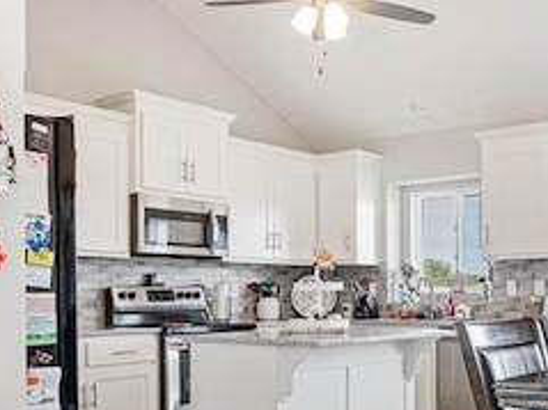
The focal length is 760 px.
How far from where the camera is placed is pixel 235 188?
6.12 m

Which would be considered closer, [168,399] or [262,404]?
[262,404]

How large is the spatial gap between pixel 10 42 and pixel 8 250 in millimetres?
656

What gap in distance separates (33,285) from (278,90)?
4.08 metres

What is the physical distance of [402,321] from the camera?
604 centimetres

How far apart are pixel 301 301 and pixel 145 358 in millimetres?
1519

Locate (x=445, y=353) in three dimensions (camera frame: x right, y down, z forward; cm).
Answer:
(123, 108, 534)

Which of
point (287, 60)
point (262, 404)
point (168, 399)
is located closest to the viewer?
point (262, 404)

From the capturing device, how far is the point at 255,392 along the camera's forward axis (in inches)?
142

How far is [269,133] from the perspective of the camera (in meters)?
6.85

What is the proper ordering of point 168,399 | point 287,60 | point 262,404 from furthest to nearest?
point 287,60 > point 168,399 > point 262,404

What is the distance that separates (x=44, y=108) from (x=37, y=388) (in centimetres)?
257

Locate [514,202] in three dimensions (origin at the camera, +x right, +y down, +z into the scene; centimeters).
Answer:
(174, -3, 537)

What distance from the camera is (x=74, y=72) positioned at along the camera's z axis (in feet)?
18.9

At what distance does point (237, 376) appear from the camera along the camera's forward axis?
3714 mm

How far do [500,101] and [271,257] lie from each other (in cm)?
220

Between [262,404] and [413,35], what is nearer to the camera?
[262,404]

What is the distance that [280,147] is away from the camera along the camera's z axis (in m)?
6.71

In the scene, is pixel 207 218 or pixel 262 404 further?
pixel 207 218

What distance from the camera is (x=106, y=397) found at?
4901 millimetres

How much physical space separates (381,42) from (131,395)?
2949 mm

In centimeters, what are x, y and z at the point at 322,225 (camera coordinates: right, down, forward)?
(43, 19, 668)

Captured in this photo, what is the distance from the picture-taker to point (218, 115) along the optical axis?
5.92 meters
